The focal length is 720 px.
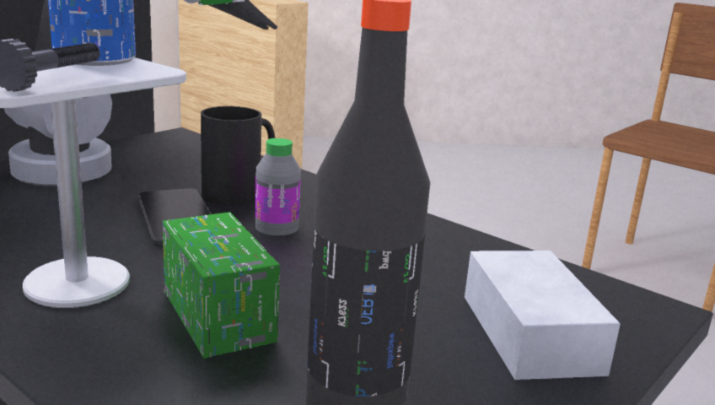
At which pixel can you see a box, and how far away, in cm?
[540,315], 59.6 cm

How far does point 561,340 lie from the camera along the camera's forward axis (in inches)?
23.24

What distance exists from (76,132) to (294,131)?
217.6cm

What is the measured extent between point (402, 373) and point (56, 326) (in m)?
0.318

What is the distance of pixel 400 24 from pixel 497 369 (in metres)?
0.319

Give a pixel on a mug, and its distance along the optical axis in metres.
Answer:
(231, 153), 0.897 metres

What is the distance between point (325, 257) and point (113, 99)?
88.9cm

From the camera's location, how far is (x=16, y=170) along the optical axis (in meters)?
0.945

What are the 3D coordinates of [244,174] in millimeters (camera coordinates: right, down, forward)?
(-143, -36, 914)

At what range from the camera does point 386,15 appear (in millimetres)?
430

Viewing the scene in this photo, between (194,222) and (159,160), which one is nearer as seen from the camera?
(194,222)

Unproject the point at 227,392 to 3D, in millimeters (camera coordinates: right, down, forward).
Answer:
(-100, 146, 557)

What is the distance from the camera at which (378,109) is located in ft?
1.471

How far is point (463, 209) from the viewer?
285.3 centimetres

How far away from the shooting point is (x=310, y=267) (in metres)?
0.771

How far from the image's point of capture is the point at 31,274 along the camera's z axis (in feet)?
2.290

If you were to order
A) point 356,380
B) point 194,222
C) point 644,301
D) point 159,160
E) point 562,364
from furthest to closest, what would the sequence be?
1. point 159,160
2. point 644,301
3. point 194,222
4. point 562,364
5. point 356,380

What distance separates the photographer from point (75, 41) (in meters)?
0.646

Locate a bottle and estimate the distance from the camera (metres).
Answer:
(368,230), 0.454 metres

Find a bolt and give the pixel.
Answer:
[29,62]
